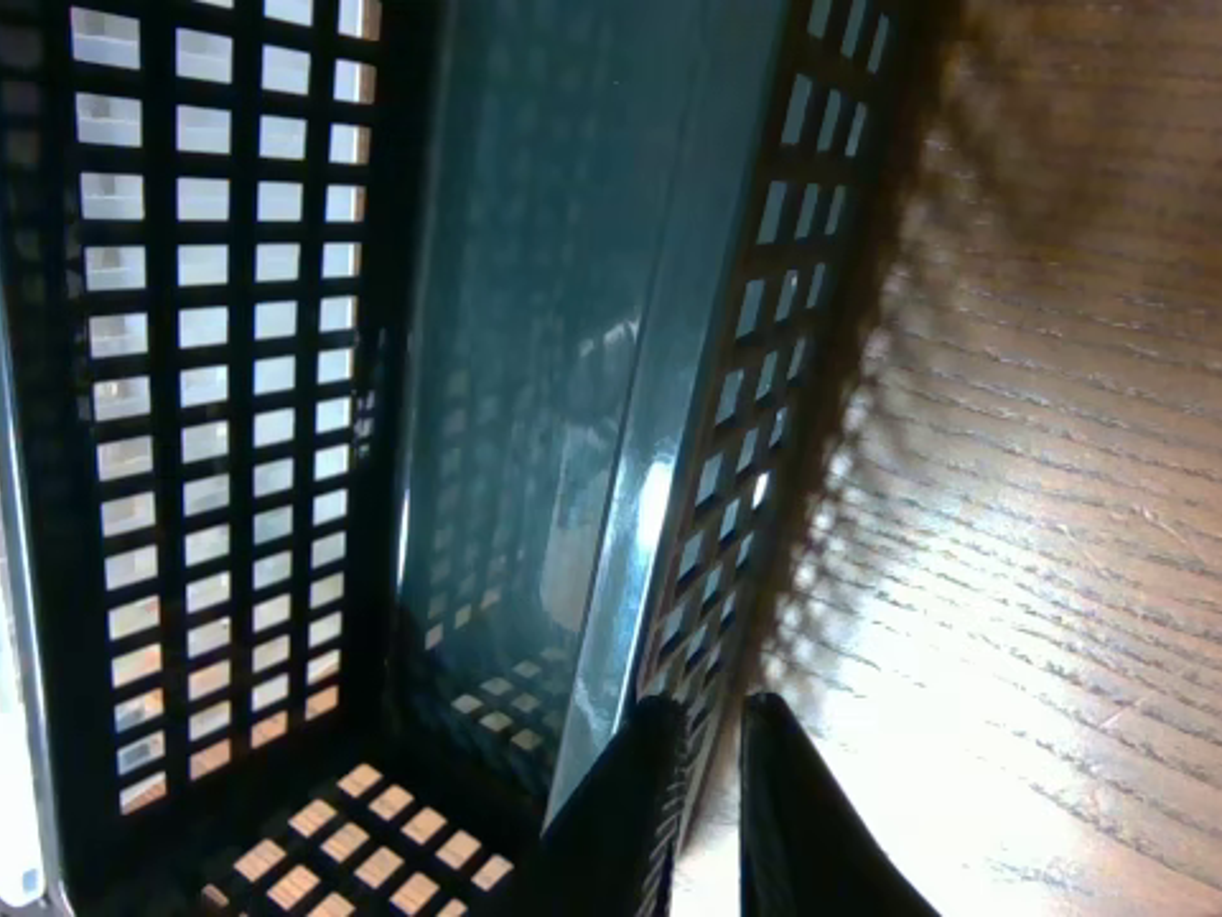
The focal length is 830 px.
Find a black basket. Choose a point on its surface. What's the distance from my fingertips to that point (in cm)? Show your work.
Where the fingertips would meet: pixel (706, 758), depth ≈ 9.5 cm
Black basket: pixel (413, 253), depth ≈ 19.6 cm
Ahead = object depth - fingertip depth = 19.6 - 9.5 = 10.1 cm
Right of the fingertips ≈ -7.0 cm
Down from the fingertips ≈ -8.3 cm
Straight-line distance = √(ahead² + right² + down²) = √(10.1² + (-7.0)² + (-8.3)²) = 14.8 cm
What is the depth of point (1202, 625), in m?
0.141
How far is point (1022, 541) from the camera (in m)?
0.152
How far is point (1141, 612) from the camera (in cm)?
14.5
